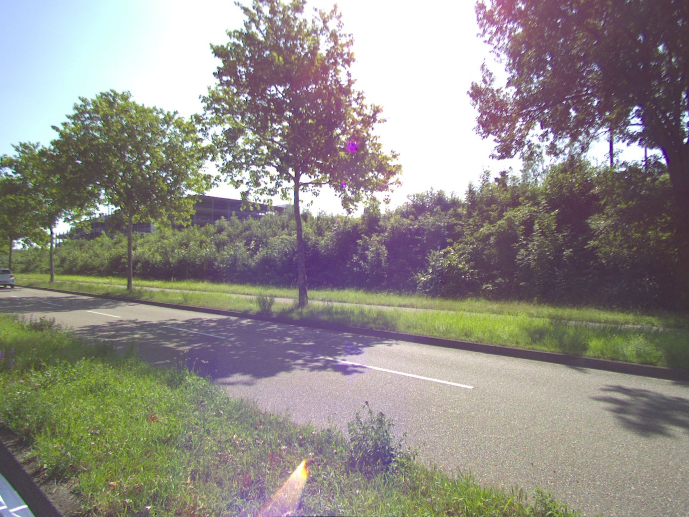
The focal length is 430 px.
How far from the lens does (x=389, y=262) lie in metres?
26.6

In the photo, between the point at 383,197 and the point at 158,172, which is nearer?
the point at 383,197

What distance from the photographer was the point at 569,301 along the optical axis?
18.9 metres

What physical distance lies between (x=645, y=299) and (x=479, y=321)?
33.1ft

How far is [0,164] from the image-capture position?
32.2m

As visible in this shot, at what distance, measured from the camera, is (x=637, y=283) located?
57.9ft

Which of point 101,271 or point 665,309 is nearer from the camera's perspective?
point 665,309

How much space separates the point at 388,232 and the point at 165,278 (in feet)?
80.2

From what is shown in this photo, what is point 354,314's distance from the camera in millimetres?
13227

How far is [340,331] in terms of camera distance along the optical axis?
1141 centimetres

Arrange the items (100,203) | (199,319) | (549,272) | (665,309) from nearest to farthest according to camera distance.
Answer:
1. (199,319)
2. (665,309)
3. (549,272)
4. (100,203)

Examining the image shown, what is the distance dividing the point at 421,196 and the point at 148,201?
18771 millimetres

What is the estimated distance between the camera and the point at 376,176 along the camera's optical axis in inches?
638

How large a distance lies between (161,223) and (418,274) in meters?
15.5

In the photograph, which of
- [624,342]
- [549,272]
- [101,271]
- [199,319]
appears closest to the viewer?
[624,342]

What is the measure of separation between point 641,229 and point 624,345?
12.2m

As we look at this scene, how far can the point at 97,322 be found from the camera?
41.8 ft

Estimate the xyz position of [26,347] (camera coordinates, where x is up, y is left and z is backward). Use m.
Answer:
(-1.33, 4.85, -6.35)

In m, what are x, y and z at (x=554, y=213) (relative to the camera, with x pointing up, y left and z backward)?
(2.24, -10.71, -22.47)

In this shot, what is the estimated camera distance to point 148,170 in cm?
2328

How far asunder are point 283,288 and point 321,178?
12417 mm

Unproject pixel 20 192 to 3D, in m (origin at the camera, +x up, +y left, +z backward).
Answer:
(5.09, 25.69, -32.82)

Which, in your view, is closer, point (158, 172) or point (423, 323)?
point (423, 323)
